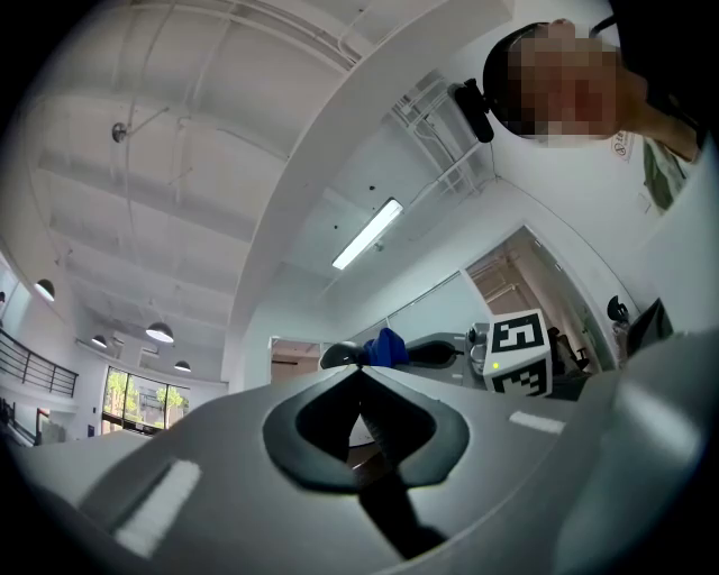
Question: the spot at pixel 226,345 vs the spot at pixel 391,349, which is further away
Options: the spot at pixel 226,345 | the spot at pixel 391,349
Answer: the spot at pixel 226,345

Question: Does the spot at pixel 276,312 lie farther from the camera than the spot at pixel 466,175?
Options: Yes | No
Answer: Yes

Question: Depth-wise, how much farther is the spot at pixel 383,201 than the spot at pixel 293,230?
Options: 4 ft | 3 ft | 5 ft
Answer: 5 ft

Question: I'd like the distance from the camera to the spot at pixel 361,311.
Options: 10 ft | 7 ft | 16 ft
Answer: 10 ft

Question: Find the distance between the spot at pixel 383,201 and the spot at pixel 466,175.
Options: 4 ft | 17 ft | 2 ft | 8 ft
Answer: 4 ft

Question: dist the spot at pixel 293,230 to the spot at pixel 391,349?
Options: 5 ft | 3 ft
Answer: 3 ft

